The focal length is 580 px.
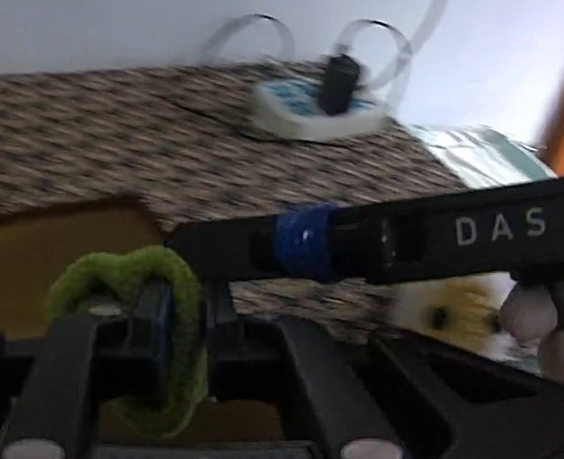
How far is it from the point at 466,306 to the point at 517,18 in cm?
96.1

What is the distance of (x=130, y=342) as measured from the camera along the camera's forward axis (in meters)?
0.098

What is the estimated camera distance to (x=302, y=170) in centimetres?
64.8

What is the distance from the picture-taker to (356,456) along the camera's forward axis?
66 mm

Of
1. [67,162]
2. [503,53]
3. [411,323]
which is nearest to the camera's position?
[411,323]

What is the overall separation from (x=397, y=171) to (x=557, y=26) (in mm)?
899

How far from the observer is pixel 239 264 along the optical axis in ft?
0.553

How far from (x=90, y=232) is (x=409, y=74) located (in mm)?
852

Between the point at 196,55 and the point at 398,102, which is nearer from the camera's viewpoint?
the point at 196,55

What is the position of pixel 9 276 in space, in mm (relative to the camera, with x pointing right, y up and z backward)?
(-171, -34, -338)

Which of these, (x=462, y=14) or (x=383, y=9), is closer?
(x=383, y=9)

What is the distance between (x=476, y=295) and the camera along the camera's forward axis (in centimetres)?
44.5

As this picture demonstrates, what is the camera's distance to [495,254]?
128 mm

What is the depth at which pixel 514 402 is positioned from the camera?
0.244ft

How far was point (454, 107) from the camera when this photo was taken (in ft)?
4.004

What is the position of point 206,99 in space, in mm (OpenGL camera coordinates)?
(-95, 164, -717)

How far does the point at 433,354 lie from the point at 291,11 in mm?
810

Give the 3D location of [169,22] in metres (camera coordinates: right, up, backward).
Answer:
(-0.148, 0.274, -0.726)

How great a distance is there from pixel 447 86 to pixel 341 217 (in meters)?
1.098

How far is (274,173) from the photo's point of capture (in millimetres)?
629

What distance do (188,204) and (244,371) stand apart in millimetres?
456

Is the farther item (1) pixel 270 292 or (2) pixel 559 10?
(2) pixel 559 10

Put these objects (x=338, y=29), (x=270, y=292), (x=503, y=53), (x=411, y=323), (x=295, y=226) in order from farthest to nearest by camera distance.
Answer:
(x=503, y=53)
(x=338, y=29)
(x=270, y=292)
(x=411, y=323)
(x=295, y=226)
